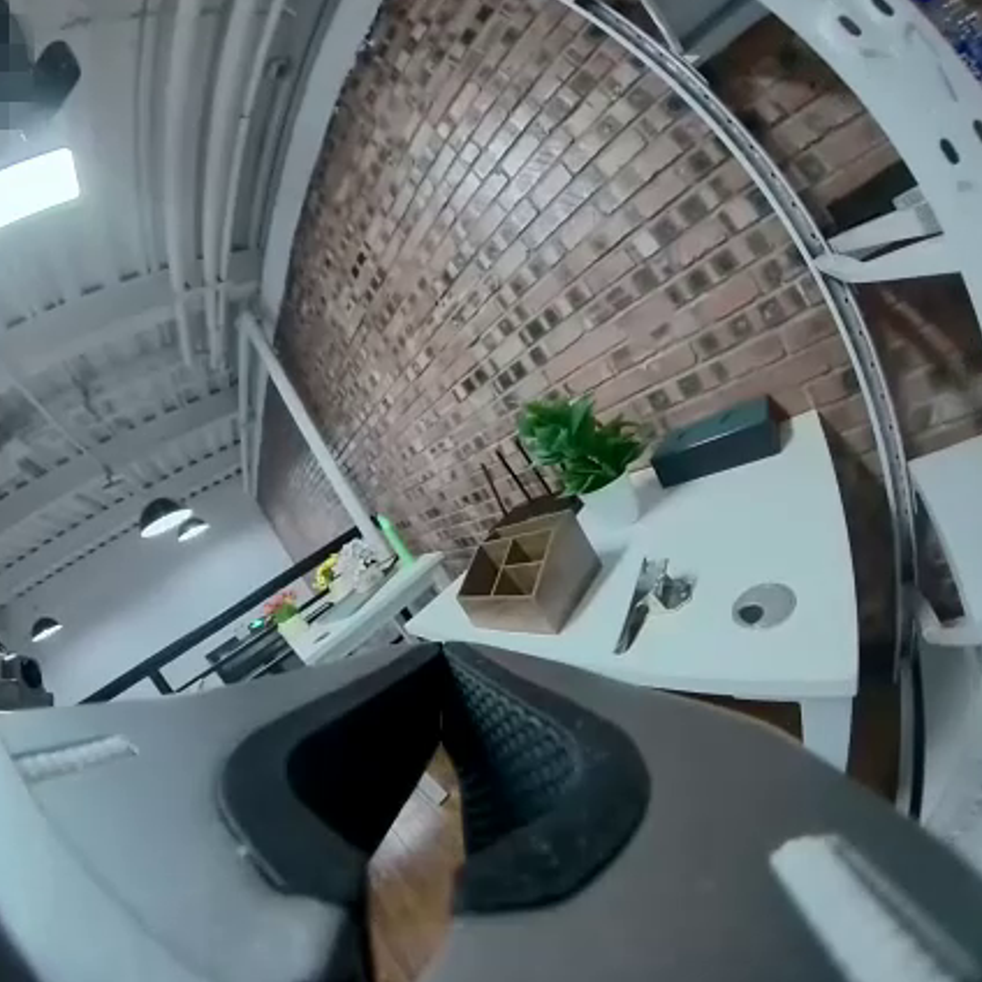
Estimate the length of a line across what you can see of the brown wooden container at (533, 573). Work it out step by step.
Actual size ≈ 21.8 cm
Opposite edges: (493, 628), (570, 512)
Size in pixels = sqrt((570 - 493)^2 + (628 - 512)^2) = 139 px
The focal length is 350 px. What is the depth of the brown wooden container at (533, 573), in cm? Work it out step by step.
Depth = focal length * actual size / size in pixels = 350 * 21.8 / 139 = 54.9 cm
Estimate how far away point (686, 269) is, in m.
0.55
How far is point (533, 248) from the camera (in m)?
0.75
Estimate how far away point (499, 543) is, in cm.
61.0
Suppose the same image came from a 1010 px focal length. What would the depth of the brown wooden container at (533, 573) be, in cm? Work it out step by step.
Depth = focal length * actual size / size in pixels = 1010 * 21.8 / 139 = 158.4 cm
